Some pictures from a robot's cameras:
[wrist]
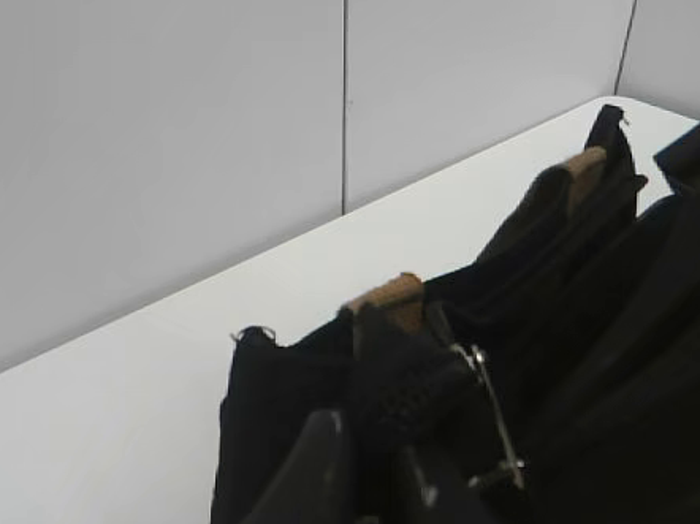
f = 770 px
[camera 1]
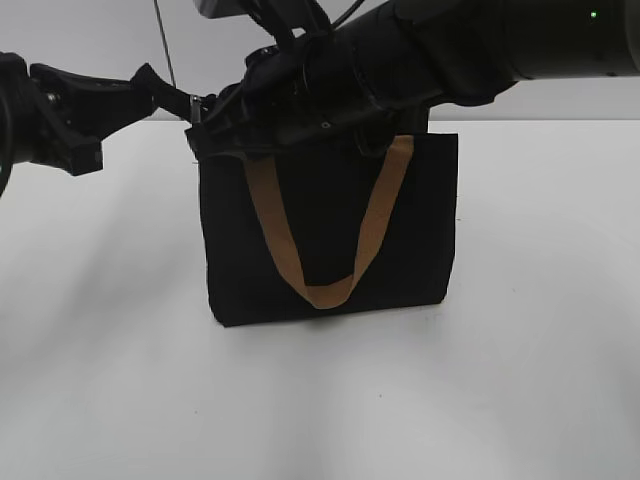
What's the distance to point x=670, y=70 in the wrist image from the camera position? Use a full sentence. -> In camera coordinates, point x=670, y=70 in the wrist image has a depth of 78.9cm.
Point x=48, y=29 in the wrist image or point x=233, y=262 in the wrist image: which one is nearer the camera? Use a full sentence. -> From the camera's viewpoint, the closer of point x=48, y=29 in the wrist image and point x=233, y=262 in the wrist image is point x=48, y=29 in the wrist image.
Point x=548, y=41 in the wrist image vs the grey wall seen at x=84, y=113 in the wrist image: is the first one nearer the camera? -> No.
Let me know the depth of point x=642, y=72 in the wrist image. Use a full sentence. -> From where the picture was taken, point x=642, y=72 in the wrist image is about 81.2cm away.
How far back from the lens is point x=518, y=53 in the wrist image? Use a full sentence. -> Point x=518, y=53 in the wrist image has a depth from the camera of 69.2cm.
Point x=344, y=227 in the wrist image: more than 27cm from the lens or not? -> Yes.
